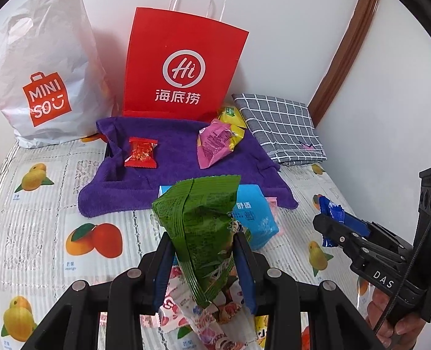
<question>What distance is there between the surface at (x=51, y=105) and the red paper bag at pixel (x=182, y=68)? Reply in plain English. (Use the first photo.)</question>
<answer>0.262 m</answer>
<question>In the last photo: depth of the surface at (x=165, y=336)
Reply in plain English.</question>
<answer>Roughly 0.149 m from the viewpoint.</answer>
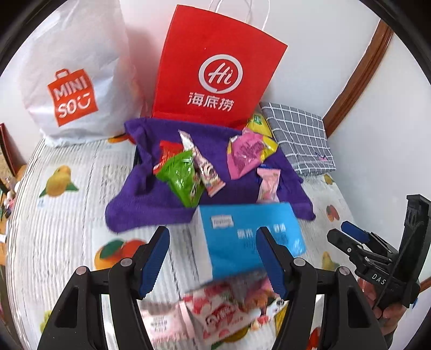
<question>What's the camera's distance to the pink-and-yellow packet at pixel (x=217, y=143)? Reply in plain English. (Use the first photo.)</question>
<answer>Somewhere near 0.369 m.</answer>
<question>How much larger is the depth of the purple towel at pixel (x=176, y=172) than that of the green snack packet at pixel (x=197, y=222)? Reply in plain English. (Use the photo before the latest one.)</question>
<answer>The purple towel at pixel (x=176, y=172) is 0.230 m farther back.</answer>
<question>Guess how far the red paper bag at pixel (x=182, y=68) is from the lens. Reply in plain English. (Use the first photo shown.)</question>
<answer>0.327 m or so.</answer>
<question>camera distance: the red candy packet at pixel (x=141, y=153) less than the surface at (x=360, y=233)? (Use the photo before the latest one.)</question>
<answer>no</answer>
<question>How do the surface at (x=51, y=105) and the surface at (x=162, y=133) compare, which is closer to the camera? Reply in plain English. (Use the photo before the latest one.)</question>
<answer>Going with the surface at (x=51, y=105).</answer>
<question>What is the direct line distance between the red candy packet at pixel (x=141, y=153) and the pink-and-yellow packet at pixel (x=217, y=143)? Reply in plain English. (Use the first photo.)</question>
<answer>The distance is about 0.147 m.</answer>
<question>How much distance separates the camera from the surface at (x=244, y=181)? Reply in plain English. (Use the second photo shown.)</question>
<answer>0.323 m or so.</answer>
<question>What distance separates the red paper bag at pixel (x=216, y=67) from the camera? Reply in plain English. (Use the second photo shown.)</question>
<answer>The red paper bag at pixel (x=216, y=67) sits about 0.243 m away.</answer>
